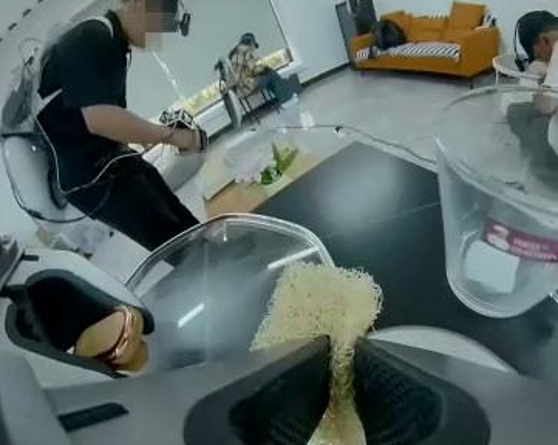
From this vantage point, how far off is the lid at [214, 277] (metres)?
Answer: That's 0.22 m.
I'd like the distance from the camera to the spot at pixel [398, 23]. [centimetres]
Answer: Roughly 206 cm from the viewpoint.
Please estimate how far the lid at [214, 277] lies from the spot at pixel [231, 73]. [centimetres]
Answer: Estimated: 316 cm.
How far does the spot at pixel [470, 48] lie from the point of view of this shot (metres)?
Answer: Around 1.35 m.
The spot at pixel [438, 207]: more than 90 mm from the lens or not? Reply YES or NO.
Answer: YES
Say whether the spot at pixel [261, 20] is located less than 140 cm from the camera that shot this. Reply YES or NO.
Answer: NO
